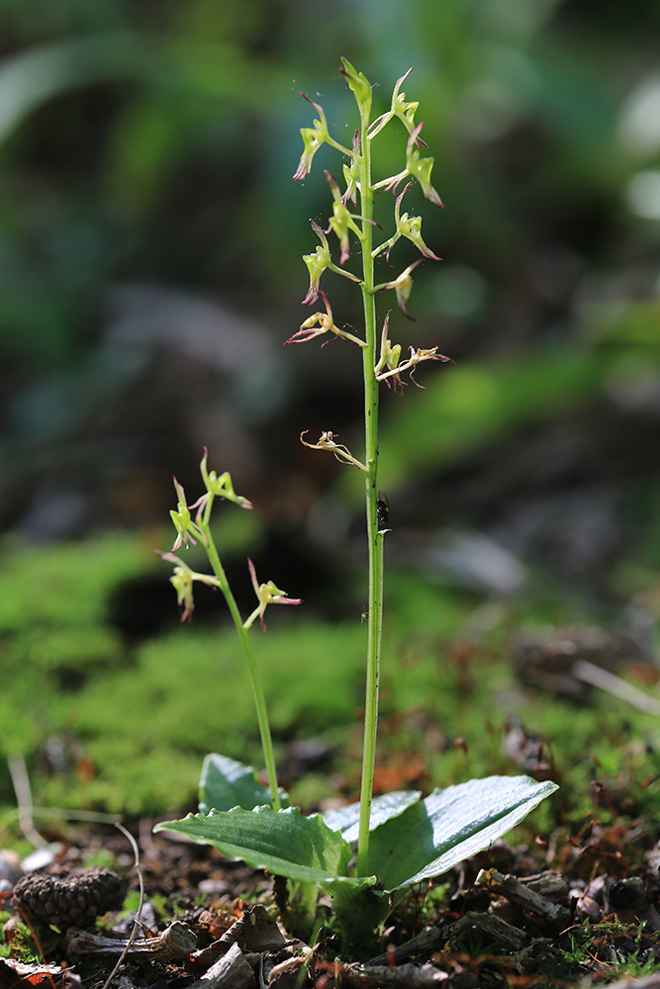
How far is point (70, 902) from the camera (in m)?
0.64
